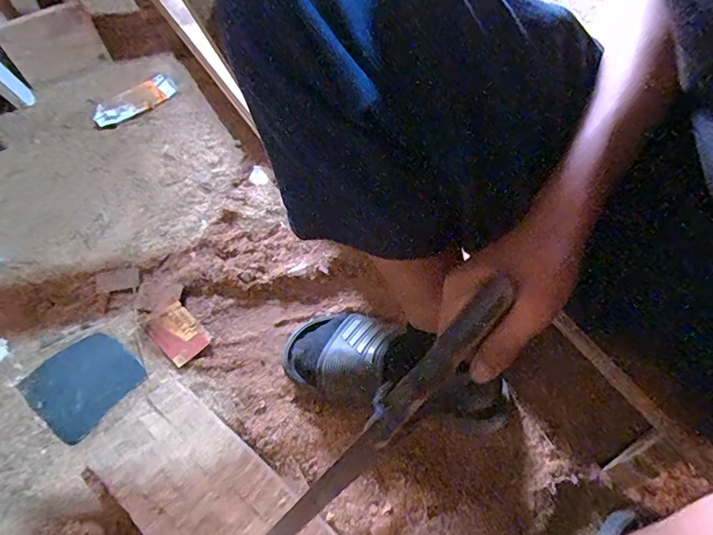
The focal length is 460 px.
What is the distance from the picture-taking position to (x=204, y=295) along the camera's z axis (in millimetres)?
634

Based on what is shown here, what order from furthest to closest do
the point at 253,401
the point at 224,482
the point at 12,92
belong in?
the point at 12,92, the point at 253,401, the point at 224,482

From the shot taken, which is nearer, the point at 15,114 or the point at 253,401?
the point at 253,401

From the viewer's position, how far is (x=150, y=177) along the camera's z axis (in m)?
0.760

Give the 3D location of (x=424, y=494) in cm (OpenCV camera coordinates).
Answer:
(7.2, 24.1, 49.1)

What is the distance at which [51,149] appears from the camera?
0.791 meters

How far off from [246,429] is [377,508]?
0.168 meters

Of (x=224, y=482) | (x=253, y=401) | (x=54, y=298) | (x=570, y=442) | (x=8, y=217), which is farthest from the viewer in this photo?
(x=8, y=217)

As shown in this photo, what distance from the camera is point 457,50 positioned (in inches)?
14.06

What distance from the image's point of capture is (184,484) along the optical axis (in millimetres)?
453

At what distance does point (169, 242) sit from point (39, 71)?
0.458 metres

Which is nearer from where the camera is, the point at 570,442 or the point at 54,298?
the point at 570,442

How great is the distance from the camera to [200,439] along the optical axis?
0.474m

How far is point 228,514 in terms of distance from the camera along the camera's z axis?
0.438 metres

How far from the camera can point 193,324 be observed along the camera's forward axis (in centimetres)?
61.5

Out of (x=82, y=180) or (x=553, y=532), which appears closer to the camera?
(x=553, y=532)

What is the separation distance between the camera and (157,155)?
790mm

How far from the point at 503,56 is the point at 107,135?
0.717 metres

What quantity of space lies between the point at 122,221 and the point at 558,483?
67.7 centimetres

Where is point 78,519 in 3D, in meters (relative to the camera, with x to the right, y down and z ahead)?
(-0.292, 0.265, 0.495)

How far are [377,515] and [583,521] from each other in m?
0.206

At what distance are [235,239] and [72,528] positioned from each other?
38.6cm

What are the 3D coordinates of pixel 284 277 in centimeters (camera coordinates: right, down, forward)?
(-9.7, 1.3, 63.5)
